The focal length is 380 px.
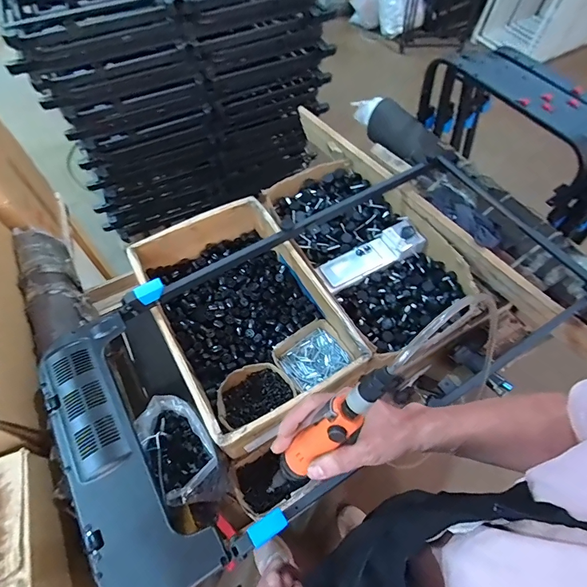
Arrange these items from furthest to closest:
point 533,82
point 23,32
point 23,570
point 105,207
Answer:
1. point 105,207
2. point 23,32
3. point 533,82
4. point 23,570

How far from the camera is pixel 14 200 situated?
0.92 meters

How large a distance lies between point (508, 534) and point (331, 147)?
107.4cm

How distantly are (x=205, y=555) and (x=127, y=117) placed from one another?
1427 millimetres

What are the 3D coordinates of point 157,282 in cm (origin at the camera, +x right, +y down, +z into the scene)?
(-27.6, -2.1, 76.6)

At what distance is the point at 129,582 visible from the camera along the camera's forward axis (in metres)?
0.53

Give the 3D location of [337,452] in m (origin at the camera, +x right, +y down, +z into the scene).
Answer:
(0.047, 0.170, 0.404)

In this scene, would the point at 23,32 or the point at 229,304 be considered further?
the point at 23,32

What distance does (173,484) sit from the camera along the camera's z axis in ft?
2.18

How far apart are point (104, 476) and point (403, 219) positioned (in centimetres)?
88.6

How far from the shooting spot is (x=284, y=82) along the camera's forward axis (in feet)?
6.77

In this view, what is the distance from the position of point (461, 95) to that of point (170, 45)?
97.1 cm

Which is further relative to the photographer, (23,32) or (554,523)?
(23,32)

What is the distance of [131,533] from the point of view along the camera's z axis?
0.56 metres

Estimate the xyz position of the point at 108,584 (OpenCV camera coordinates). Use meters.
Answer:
(-0.256, 0.402, 0.522)

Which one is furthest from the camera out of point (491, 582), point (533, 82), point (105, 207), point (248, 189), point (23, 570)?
point (248, 189)

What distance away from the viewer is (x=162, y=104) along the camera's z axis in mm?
1425

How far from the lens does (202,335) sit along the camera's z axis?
89.9 cm

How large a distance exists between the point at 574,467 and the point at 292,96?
215.7 cm

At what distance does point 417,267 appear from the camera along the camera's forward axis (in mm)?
999

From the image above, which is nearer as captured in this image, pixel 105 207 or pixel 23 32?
pixel 23 32

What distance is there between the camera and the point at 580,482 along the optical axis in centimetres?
29.0

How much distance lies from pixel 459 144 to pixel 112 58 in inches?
47.09
